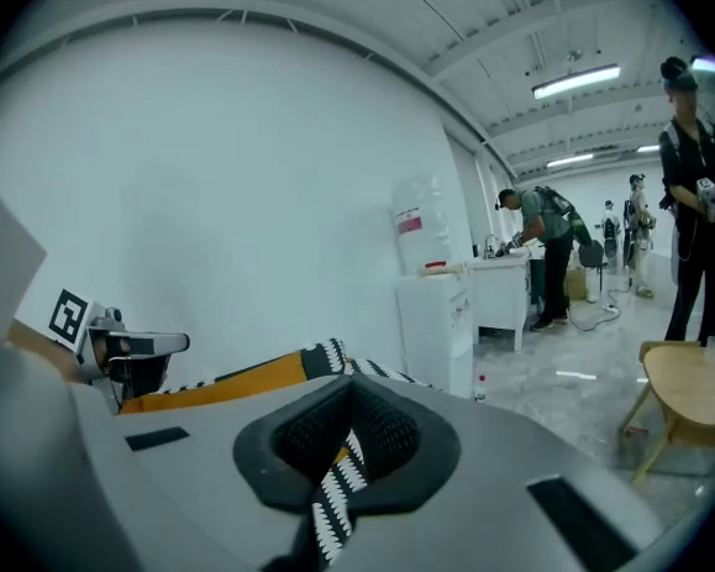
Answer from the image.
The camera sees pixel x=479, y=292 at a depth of 1512 mm.
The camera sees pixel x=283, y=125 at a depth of 663 mm.
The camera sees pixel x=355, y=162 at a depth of 894 mm.
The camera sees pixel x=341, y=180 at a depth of 845 mm.
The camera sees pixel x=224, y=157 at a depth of 539 mm.
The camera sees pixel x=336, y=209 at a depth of 830 mm.
